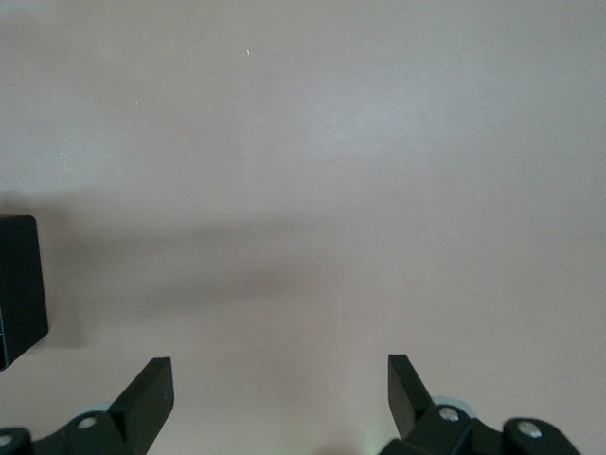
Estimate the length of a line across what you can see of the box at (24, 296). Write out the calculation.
Actual size ≈ 22.2 cm
Edge pixels: (24, 215), (24, 353)
Size in the image = 353 - 215 = 138 px
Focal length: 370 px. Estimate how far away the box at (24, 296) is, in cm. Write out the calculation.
Depth = focal length * actual size / size in the image = 370 * 22.2 / 138 = 59.5 cm
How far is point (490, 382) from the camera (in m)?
0.65
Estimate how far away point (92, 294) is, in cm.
65.1
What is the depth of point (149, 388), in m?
0.13
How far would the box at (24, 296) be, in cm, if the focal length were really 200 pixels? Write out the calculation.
Depth = focal length * actual size / size in the image = 200 * 22.2 / 138 = 32.2 cm
